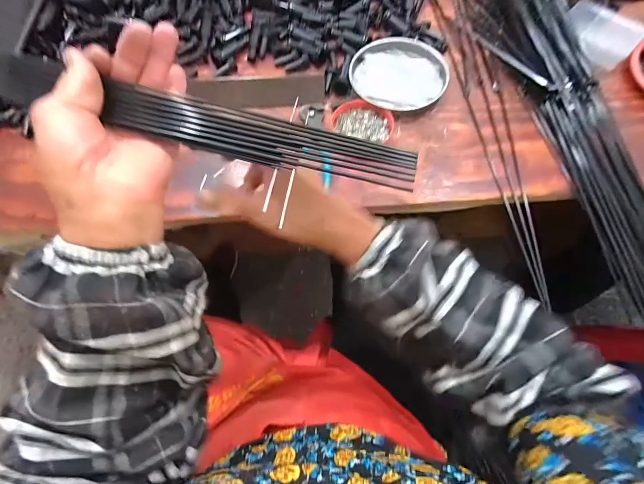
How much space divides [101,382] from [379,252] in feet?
0.696

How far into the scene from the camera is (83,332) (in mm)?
183

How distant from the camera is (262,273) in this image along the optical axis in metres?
1.293

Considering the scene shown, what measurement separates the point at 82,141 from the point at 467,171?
0.393 meters

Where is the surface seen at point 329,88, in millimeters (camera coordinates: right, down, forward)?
(11, -216, 448)

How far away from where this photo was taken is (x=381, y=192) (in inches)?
15.59

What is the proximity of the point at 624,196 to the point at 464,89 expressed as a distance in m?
0.234

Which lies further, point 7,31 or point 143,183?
point 7,31

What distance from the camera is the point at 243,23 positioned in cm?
50.8

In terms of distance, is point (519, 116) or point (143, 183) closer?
point (143, 183)

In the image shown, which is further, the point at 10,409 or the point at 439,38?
the point at 439,38

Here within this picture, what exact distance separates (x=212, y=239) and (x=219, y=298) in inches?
9.32

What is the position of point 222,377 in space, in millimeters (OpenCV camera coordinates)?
(-152, 206, 484)

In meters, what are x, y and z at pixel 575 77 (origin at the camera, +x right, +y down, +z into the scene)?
(0.330, -0.214, 0.412)

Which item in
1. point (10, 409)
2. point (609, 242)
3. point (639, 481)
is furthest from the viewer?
point (609, 242)

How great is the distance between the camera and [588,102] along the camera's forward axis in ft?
1.303

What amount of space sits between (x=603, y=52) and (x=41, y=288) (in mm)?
707

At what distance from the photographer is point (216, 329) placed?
1.838ft

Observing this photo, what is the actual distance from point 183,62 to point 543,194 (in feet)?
1.741

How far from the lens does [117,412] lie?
0.203m

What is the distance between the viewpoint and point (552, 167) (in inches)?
15.69

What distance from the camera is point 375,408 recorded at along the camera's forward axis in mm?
361

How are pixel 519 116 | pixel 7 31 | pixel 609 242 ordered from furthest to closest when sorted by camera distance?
pixel 7 31 → pixel 519 116 → pixel 609 242
